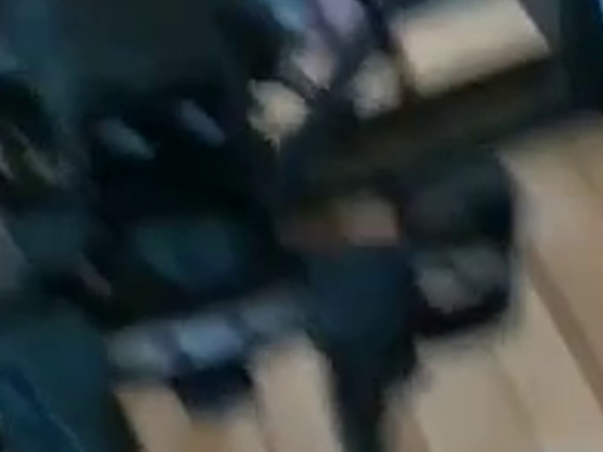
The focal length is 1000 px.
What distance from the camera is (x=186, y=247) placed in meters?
0.28

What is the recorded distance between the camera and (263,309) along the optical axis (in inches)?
10.89

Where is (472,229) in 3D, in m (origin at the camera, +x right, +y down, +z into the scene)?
(0.049, 0.001, 0.284)

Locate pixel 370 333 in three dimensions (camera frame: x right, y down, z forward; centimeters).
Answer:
(1.8, 2.8, 25.7)

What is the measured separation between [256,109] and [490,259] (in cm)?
8.1

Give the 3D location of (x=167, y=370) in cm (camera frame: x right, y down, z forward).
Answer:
(-3.6, 4.0, 27.4)

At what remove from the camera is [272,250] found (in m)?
0.28

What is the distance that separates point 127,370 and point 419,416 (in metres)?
0.29

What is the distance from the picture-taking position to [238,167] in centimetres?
27.8

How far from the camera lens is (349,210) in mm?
671

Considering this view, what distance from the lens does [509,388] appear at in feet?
1.71

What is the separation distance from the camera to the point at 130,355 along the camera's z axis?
266 mm

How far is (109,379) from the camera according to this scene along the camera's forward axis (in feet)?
0.83

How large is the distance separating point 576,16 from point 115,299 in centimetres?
45.1

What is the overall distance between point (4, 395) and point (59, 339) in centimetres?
2.4

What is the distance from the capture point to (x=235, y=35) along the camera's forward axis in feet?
0.86
